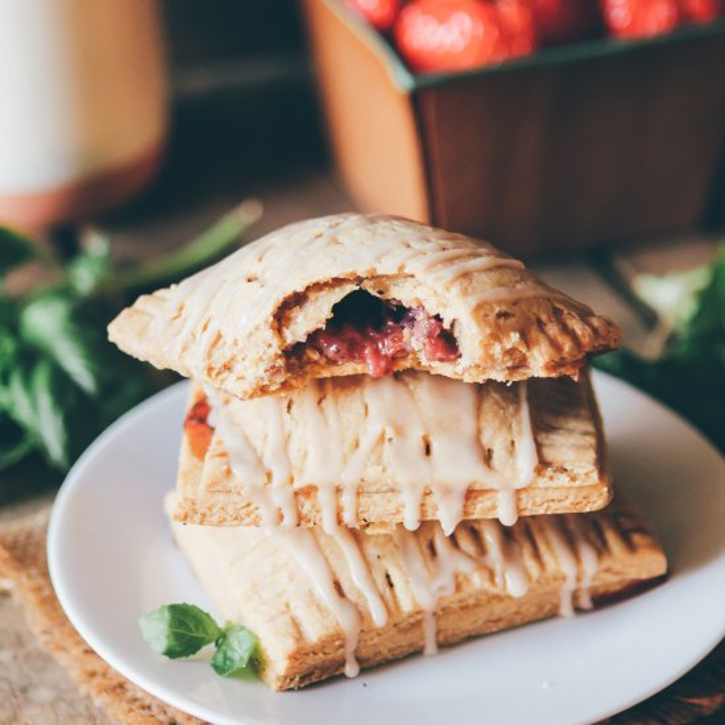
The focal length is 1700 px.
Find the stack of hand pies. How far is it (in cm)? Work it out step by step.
Location: (386, 443)
Edge pixels: (141, 297), (632, 589)
Size in the image = sqrt((632 - 141)^2 + (589 - 297)^2) = 571 px
Real size: about 12.1 cm
Depth = focal length * real size / size in the image = 1700 * 12.1 / 571 = 36.0 cm
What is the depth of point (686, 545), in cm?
38.9
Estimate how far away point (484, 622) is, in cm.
37.3
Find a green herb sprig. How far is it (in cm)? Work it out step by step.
Location: (199, 634)
Edge pixels: (140, 618), (260, 659)
Size in the image = sqrt((260 - 140)^2 + (659 - 618)^2) = 127 px
Real size: about 2.7 cm
Depth = focal length * real size / size in the image = 1700 * 2.7 / 127 = 36.1 cm
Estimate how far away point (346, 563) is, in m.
0.367
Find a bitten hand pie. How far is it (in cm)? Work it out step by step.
Location: (359, 313)
Edge pixels: (114, 320), (608, 320)
Size in the image = 608 - 114 = 494 px
Real size: about 10.2 cm
Depth = focal length * real size / size in the image = 1700 * 10.2 / 494 = 35.1 cm
